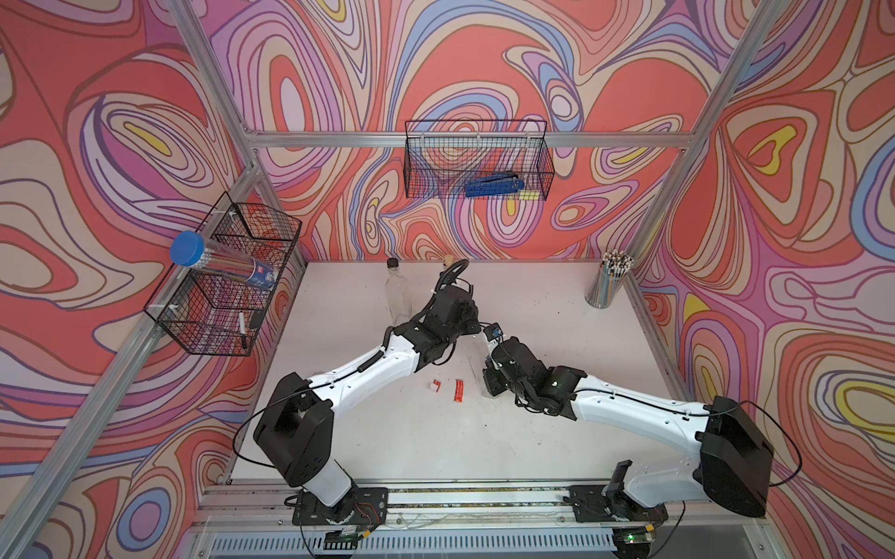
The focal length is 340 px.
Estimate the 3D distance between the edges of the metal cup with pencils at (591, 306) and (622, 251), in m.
0.196
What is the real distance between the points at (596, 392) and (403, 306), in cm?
56.2
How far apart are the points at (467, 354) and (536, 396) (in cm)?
28.4
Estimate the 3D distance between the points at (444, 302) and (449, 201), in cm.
56.3
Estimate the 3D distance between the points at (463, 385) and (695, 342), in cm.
64.9
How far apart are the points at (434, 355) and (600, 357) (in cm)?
59.9
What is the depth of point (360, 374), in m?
0.499
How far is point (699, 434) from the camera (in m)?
0.438
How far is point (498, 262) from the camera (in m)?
1.264
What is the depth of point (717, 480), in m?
0.431
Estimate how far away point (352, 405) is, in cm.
49.5
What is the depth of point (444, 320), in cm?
62.6
